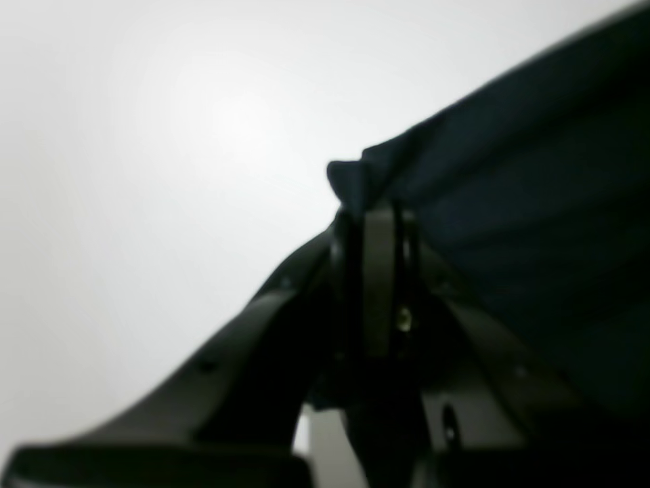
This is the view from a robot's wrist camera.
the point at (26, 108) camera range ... 24 centimeters.
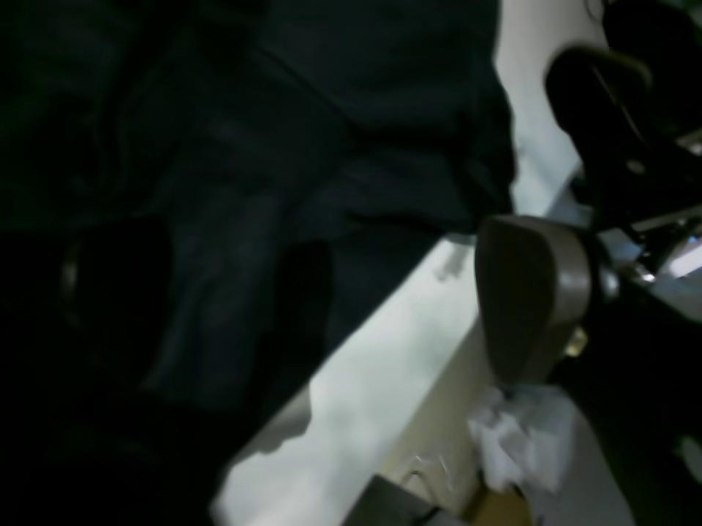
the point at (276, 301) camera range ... 19 centimeters.
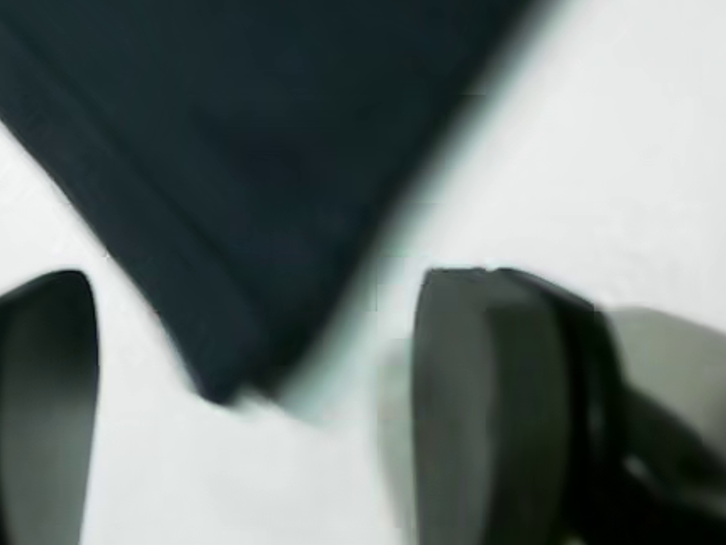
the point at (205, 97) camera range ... 19 centimeters.
